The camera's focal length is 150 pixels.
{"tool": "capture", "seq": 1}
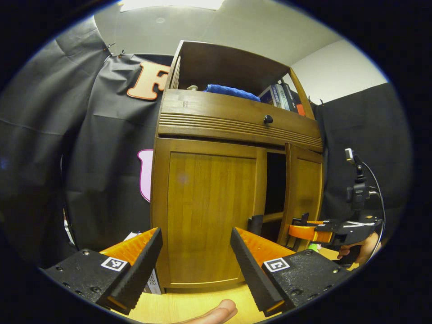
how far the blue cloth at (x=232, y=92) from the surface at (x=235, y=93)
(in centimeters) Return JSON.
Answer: {"result_cm": 1.0}
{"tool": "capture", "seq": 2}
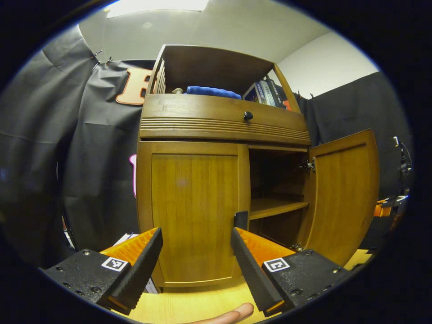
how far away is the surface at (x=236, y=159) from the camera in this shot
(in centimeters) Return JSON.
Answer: {"result_cm": 34.9}
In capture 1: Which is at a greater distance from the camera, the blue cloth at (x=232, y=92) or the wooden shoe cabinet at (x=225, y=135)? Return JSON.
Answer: {"result": "blue cloth"}
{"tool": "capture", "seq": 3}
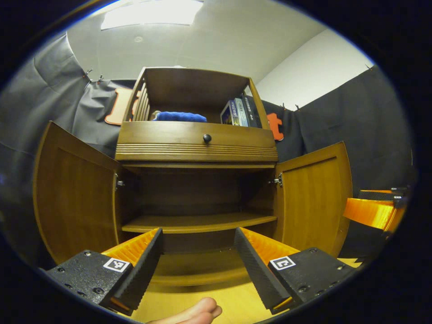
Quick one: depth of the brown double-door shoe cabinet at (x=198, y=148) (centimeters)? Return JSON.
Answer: {"result_cm": 41.7}
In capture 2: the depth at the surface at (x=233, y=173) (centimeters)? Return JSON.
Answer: {"result_cm": 34.1}
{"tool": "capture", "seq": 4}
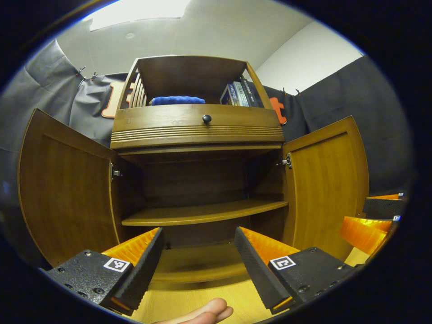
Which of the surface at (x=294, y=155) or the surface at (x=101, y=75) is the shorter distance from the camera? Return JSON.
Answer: {"result": "surface at (x=294, y=155)"}
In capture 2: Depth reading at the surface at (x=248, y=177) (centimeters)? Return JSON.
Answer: {"result_cm": 35.0}
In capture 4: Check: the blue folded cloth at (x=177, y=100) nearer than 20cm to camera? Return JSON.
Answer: {"result": false}
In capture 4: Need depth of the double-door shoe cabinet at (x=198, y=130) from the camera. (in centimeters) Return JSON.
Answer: {"result_cm": 37.9}
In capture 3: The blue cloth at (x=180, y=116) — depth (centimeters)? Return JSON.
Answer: {"result_cm": 45.6}
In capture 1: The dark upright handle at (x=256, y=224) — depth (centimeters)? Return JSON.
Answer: {"result_cm": 29.0}
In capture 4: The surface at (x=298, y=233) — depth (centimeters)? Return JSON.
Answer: {"result_cm": 36.5}
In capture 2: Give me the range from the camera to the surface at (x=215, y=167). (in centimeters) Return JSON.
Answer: {"result_cm": 33.1}
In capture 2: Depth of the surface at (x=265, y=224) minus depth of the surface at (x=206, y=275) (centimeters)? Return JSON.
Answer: {"result_cm": 40.5}
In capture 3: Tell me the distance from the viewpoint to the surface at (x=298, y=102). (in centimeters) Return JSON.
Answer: {"result_cm": 124.1}
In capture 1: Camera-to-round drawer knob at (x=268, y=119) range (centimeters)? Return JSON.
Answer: {"result_cm": 35.1}
